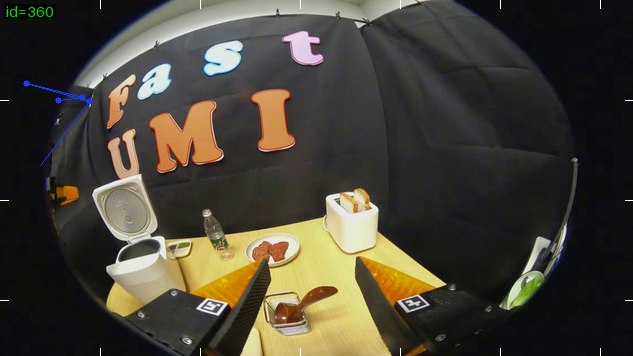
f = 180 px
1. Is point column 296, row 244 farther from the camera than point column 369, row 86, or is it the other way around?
point column 369, row 86
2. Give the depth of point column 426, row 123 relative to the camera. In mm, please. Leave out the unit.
647
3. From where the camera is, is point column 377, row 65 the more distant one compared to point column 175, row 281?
Yes
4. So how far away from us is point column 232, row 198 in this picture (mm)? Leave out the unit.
742
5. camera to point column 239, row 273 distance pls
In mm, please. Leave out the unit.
107
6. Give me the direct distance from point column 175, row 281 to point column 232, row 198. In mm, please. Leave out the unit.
503
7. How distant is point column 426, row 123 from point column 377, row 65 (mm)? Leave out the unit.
484
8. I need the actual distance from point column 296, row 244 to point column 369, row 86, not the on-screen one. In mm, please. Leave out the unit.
892
